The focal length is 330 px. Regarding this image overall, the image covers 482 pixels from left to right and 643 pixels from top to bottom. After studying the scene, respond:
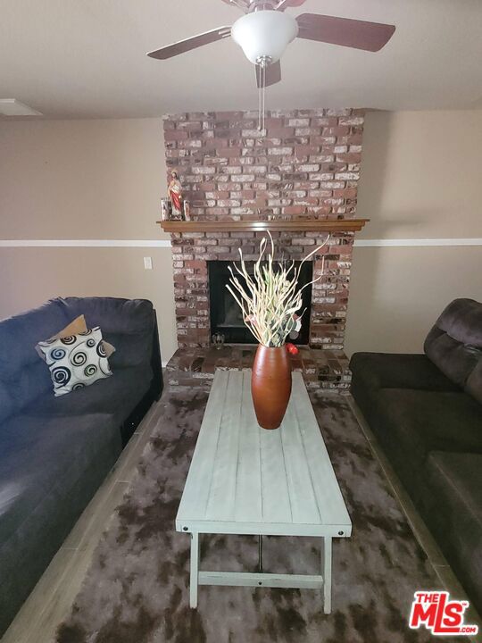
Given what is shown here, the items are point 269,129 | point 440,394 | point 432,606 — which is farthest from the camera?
point 269,129

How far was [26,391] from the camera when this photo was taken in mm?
1921

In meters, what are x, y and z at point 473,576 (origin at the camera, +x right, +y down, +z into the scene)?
(0.85, 0.94, 1.20)

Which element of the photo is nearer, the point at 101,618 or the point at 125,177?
the point at 101,618

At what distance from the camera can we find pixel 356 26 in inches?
47.6

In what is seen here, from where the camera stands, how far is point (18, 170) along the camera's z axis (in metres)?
3.29

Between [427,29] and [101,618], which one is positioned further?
[427,29]

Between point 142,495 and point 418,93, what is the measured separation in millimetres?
3347

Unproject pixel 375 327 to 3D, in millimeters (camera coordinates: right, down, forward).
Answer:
(1415, 61, 3447)

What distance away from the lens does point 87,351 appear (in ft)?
7.11

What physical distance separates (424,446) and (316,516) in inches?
31.2

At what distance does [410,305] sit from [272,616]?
2.95 metres

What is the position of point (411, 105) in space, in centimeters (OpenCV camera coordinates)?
(145, -182, 277)

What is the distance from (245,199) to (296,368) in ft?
5.29

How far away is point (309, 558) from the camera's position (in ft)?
4.90

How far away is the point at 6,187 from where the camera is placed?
3342mm

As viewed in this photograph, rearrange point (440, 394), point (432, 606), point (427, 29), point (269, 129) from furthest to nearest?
point (269, 129) → point (440, 394) → point (427, 29) → point (432, 606)

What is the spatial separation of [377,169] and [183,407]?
2.77m

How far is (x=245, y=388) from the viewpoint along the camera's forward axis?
2064 mm

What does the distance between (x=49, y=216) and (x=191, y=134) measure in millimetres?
1718

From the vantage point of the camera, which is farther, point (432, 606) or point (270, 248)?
point (270, 248)

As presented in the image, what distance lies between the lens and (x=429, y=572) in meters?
1.43

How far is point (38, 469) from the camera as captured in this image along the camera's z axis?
4.64ft
